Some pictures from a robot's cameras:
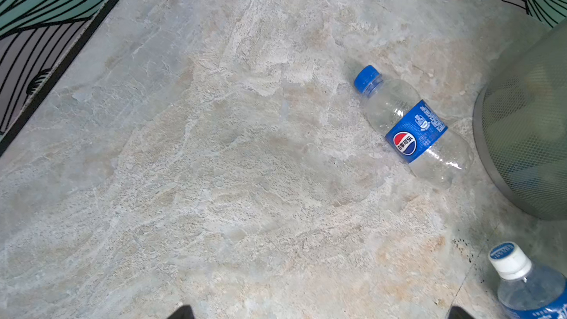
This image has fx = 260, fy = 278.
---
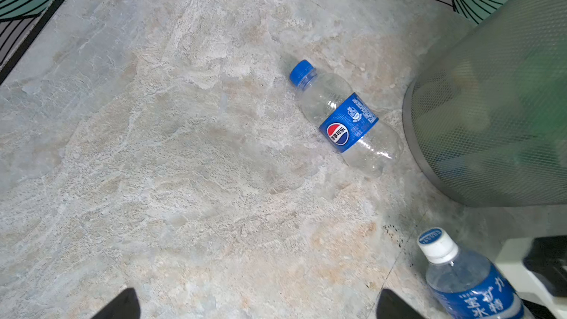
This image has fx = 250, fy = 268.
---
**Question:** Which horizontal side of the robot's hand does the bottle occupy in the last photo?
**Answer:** Right.

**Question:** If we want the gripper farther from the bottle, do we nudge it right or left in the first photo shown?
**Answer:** Left.

